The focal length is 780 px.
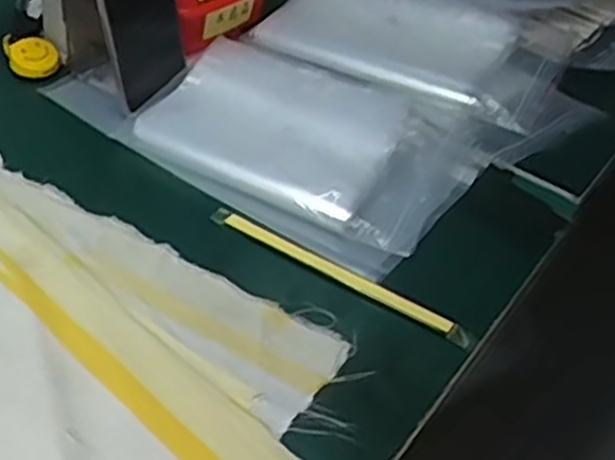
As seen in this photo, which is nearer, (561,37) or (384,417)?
(384,417)

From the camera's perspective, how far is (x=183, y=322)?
50.2 cm

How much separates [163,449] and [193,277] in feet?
0.44

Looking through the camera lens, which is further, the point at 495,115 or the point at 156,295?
the point at 495,115

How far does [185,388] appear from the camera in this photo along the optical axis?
18.38 inches

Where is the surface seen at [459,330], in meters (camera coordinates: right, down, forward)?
(0.100, 0.066, 0.524)

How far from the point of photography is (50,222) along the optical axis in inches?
21.57

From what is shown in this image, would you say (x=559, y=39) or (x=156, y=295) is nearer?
(x=156, y=295)

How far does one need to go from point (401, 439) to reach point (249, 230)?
18.6 centimetres

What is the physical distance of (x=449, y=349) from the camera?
522 millimetres

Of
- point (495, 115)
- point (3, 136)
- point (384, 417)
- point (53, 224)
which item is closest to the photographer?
point (384, 417)

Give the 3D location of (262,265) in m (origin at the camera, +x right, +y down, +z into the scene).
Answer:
(-0.032, 0.025, 0.554)

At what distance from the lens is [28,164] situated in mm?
582

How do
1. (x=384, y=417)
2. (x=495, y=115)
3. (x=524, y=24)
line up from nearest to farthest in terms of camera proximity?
(x=384, y=417) → (x=495, y=115) → (x=524, y=24)

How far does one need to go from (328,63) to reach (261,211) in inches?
7.94

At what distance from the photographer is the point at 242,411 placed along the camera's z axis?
18.11 inches

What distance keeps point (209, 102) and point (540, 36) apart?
0.38 m

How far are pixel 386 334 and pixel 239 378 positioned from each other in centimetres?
10.8

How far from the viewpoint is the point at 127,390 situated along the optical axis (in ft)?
1.50

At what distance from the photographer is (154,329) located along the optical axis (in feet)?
1.62

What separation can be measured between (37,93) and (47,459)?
348mm

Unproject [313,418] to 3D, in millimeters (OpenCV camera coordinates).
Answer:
(3, 111, 463)

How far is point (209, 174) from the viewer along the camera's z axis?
602mm
